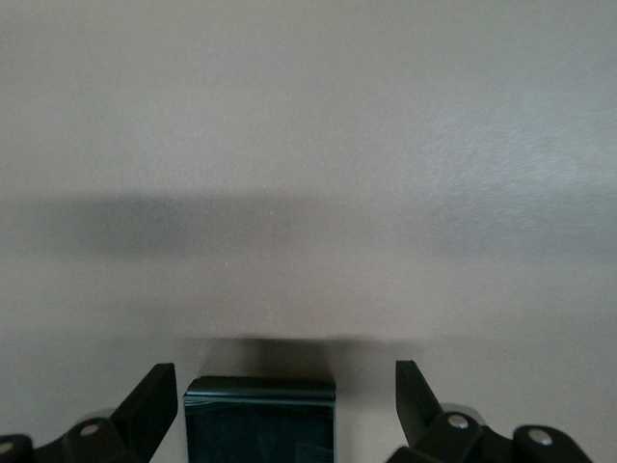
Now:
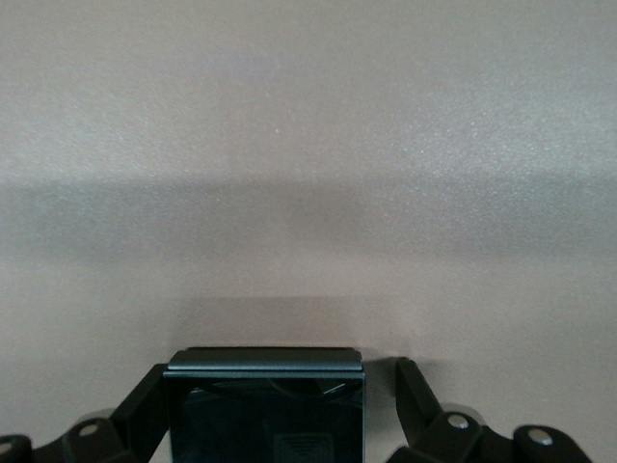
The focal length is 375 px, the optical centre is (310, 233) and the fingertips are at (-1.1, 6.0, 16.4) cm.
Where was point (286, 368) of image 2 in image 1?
[274, 392]
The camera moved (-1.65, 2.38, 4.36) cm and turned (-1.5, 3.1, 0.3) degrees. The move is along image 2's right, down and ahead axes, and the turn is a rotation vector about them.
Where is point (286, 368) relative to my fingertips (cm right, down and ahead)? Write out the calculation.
Match in image 1: (274, 392)
Lens distortion: small
Corrected for the turn = (274, 392) rotated by (1.5, -3.1, -0.3) degrees = (255, 382)
Shift in x = 255 - 286 = -31 px
Pixels from centre = 255 - 310 = -55 px
Depth = (focal length · move right - pixels from centre · move ahead) / shift = (375 · (-1.65) - (-55) · 4.36) / (-31) = (-618.75 - (-239.8)) / (-31) = -378.95 / (-31) = 12.2 cm
Right of the camera = (x - centre x) · depth / focal length = (286 - 310) · 12.2 / 375 = -0.8 cm
Down from the camera = (y - centre y) · depth / focal length = (368 - 233) · 12.2 / 375 = 4.4 cm
From the fingertips = (right, down, depth) - fingertips = (-0.8, 4.4, 12.2) - (-1.1, 6.0, 16.4) = (0.3, -1.6, -4.2) cm
Would the fingertips close on that exact spot? no
